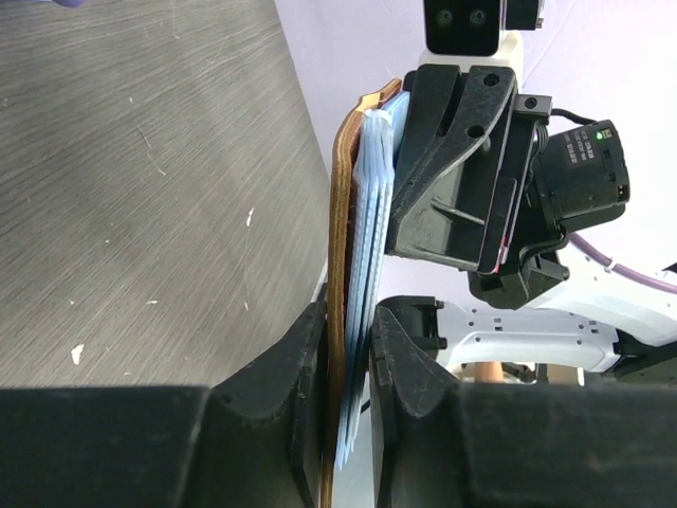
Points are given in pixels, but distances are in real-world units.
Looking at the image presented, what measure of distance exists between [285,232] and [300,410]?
0.467 metres

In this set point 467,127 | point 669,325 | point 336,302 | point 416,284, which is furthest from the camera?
point 416,284

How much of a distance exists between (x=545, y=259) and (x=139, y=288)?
0.980 ft

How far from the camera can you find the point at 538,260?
35.0 cm

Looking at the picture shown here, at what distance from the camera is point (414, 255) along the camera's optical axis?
0.604 feet

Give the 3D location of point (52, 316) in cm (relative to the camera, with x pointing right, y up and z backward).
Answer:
(-14.4, -3.2, -23.3)

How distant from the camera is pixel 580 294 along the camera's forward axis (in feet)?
1.258

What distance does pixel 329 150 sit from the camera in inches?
28.26

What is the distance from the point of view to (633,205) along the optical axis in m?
0.709

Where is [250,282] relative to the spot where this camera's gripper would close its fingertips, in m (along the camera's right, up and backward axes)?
(-0.085, -0.008, -0.286)

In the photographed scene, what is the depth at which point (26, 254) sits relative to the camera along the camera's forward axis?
226 mm

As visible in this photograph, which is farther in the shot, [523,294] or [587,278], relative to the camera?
[587,278]

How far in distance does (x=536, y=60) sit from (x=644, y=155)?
0.224 meters

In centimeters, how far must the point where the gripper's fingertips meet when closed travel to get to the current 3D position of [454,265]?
8.7

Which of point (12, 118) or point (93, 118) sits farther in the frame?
point (93, 118)

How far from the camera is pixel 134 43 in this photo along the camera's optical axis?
325mm

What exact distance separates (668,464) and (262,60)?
1.885ft

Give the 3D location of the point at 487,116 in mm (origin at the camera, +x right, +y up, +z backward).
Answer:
(68, 63, -207)

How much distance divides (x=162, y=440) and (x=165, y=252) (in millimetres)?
313

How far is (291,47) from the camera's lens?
25.45 inches

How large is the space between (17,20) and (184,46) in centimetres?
15.9

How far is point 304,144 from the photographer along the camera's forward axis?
63.8 centimetres

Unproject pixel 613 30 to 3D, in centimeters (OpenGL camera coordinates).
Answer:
(36.2, 29.5, -58.5)

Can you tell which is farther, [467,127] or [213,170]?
[213,170]

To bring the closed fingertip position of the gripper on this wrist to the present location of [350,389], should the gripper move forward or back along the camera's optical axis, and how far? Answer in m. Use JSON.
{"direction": "back", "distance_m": 0.032}

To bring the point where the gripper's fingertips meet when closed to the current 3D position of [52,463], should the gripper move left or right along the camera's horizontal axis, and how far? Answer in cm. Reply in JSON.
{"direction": "left", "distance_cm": 2.1}

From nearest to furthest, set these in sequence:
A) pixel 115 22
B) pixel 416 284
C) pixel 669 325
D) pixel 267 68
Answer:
pixel 115 22 → pixel 669 325 → pixel 267 68 → pixel 416 284
